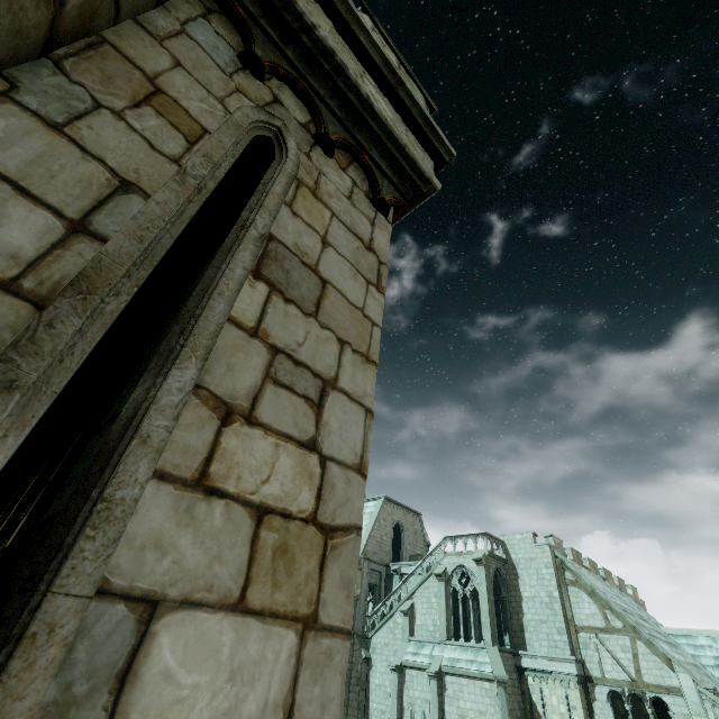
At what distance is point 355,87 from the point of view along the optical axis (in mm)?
2504

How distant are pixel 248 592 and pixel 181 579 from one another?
19cm

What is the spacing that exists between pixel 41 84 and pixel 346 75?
198cm

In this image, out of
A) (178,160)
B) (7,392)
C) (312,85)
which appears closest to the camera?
(7,392)

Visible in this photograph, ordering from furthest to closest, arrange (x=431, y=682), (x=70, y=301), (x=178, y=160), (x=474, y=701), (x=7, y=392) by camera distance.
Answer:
1. (x=431, y=682)
2. (x=474, y=701)
3. (x=178, y=160)
4. (x=70, y=301)
5. (x=7, y=392)

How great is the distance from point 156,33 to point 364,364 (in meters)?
1.69

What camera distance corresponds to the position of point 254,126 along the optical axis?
184cm

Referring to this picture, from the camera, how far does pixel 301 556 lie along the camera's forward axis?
111 cm

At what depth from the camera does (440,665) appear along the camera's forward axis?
22562mm

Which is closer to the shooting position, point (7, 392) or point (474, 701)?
point (7, 392)

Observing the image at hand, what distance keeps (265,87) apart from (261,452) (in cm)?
206

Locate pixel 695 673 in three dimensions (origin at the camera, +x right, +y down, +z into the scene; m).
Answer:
(19.33, 18.04, 20.66)

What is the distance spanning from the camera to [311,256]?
5.74 ft

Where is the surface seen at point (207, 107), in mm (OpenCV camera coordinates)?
(-679, -1125, 1604)

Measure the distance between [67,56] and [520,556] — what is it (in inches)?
1254

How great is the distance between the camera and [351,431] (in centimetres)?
148

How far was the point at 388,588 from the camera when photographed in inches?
1265

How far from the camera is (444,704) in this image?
21547 mm

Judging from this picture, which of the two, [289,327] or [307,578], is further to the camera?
[289,327]

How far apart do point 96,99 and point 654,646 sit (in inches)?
1187

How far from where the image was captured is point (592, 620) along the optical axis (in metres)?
22.0

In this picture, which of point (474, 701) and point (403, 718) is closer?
point (474, 701)

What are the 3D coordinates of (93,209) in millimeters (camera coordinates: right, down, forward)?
(-780, -440, 1056)
